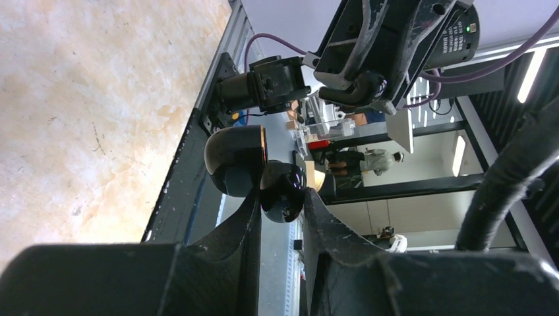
### Compare the depth of the point at (205, 105) and the point at (466, 40). Which is farther?
point at (205, 105)

### What's the straight distance from the point at (242, 207) over to the point at (205, 105) (m)? Leave out the unit.
0.369

### depth from camera for the point at (234, 145)
Answer in m. Leave out the unit.
0.131

